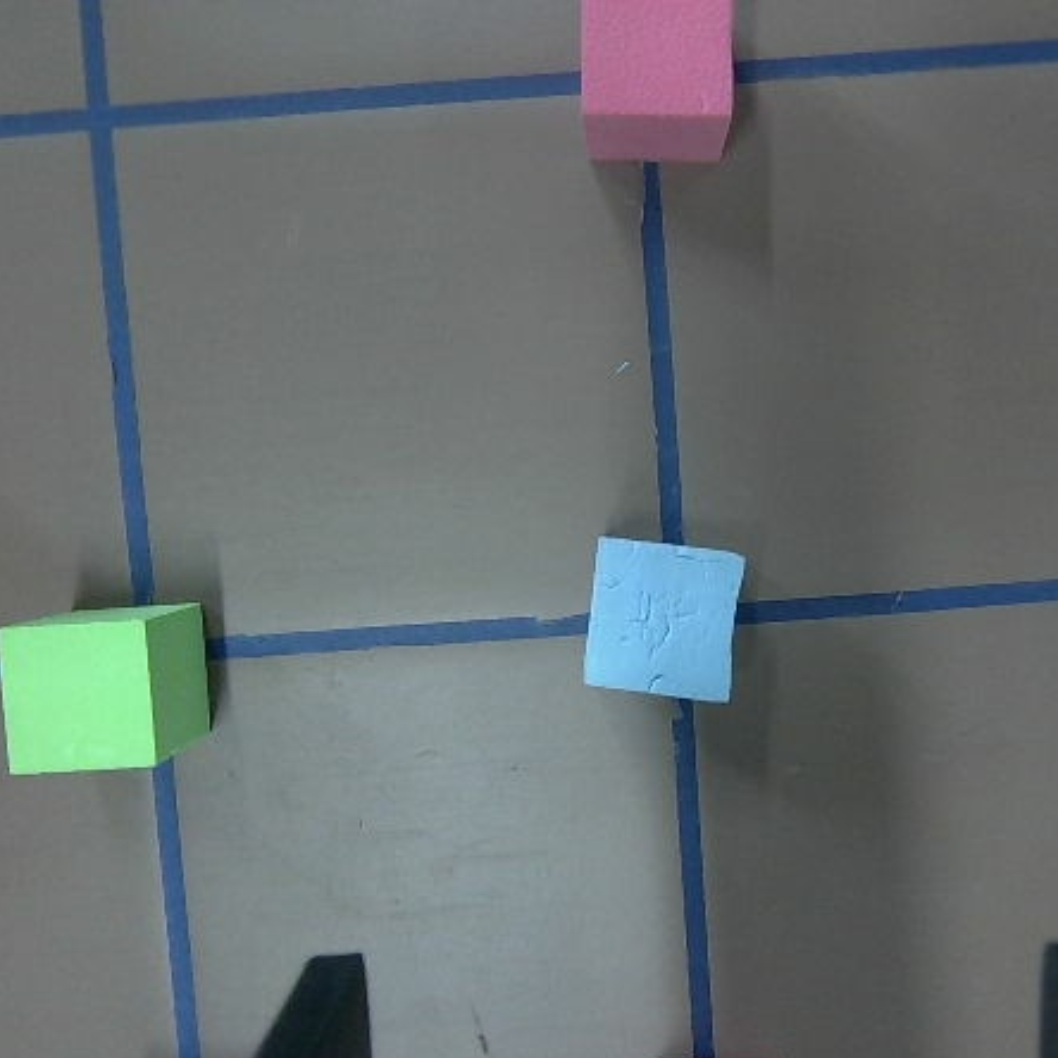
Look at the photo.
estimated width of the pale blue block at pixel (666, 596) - 2.3in.
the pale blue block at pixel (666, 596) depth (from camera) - 18.0in.
